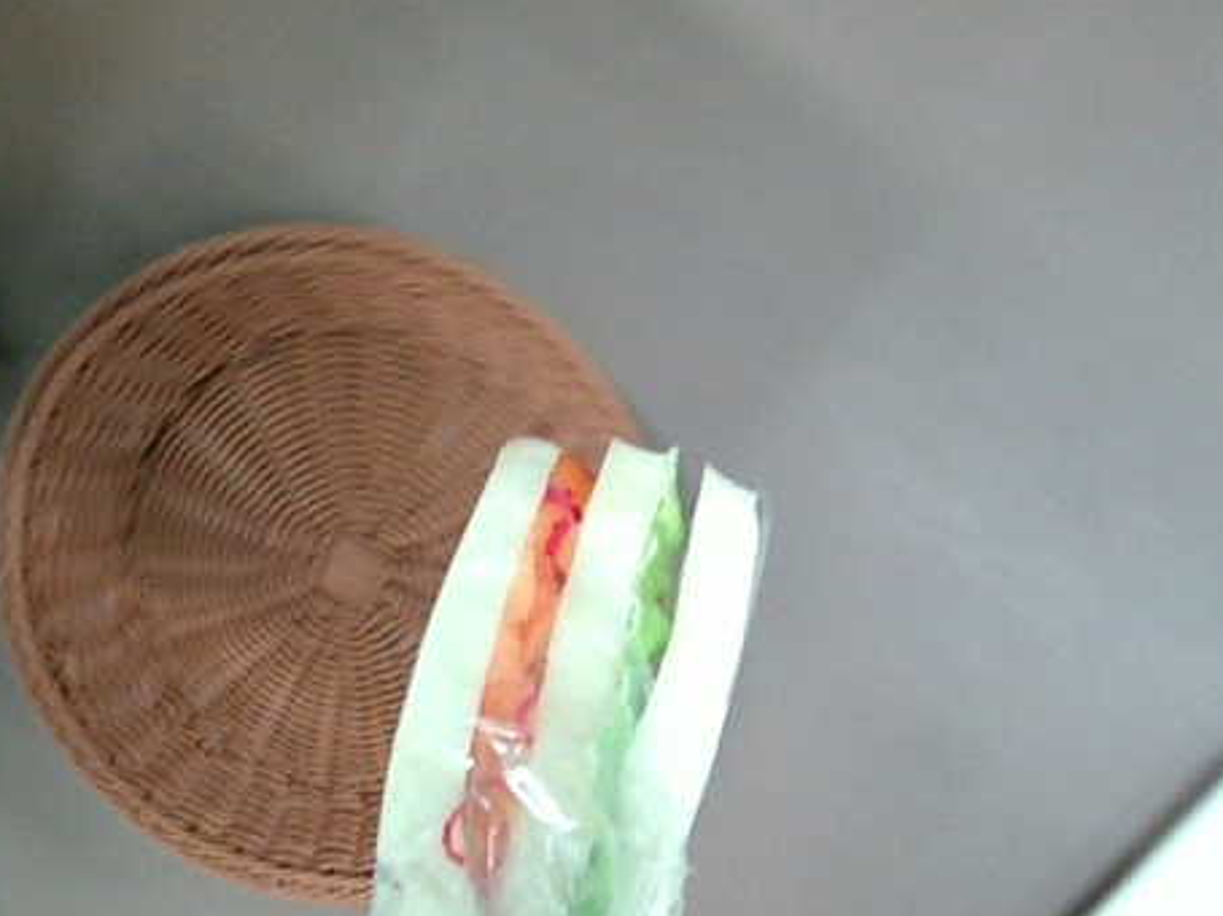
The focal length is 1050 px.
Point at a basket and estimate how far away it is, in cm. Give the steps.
Position in the image: (246, 462)
Edges: (108, 796), (428, 246)
Span in pixels = sqrt((428 - 108)**2 + (796 - 246)**2) = 636 px
Real span ~ 27.4 cm
Depth = focal length * real span / span in pixels = 1050 * 27.4 / 636 = 45.2 cm
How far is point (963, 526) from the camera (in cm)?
49.5
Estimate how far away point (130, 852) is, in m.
0.524
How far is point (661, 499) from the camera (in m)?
0.172
